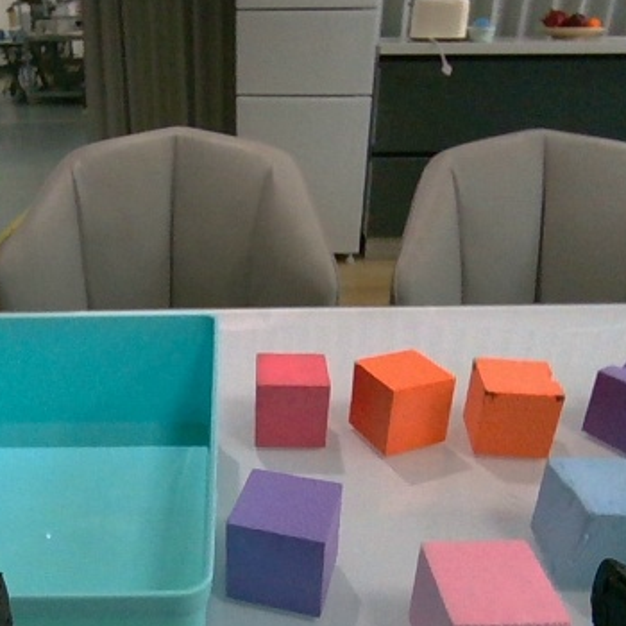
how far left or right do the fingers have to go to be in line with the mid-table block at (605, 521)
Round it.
22 centimeters right, more or less.
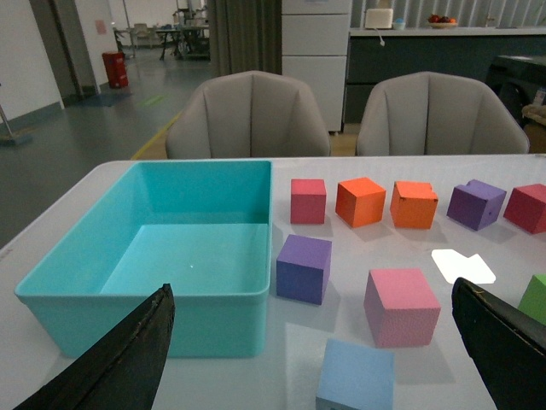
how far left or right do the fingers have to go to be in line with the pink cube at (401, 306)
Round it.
12 centimeters right, more or less.
